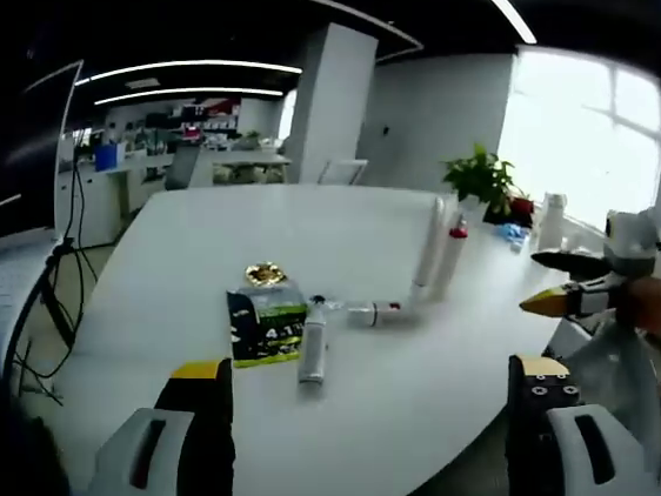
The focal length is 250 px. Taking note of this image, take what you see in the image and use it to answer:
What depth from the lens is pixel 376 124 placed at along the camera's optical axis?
327.2 centimetres

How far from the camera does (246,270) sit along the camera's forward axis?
0.43 m

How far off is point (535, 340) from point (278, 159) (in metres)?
2.74

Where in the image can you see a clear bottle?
(312, 341)

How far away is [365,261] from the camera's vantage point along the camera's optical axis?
52.3 centimetres

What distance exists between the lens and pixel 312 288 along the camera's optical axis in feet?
1.35

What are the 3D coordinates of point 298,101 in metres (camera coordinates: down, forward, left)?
(-1.823, 2.722, 0.455)

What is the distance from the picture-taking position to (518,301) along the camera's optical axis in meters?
0.42

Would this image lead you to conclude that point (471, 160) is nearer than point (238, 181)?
Yes

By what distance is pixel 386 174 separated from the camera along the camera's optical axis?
3281 millimetres

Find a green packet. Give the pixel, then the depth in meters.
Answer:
(264, 323), 0.314 meters

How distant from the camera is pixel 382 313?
0.33 meters

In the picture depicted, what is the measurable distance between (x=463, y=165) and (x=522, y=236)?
42.8 centimetres

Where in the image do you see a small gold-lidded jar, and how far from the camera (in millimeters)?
(265, 274), 425 millimeters

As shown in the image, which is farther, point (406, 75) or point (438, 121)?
point (406, 75)

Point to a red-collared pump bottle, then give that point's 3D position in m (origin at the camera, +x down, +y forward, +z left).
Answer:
(451, 260), at (0.021, 0.389, -0.204)

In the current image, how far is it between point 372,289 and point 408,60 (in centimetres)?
361.8

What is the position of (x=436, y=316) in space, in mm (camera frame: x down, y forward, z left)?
(112, 367, -171)

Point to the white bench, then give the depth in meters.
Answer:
(349, 235), 0.649 meters

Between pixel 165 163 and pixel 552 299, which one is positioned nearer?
pixel 552 299

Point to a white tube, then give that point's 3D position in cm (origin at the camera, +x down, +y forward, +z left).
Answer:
(428, 246), at (-0.3, 36.2, -15.0)

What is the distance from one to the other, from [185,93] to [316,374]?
6524mm

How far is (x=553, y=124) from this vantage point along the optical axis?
1375 mm
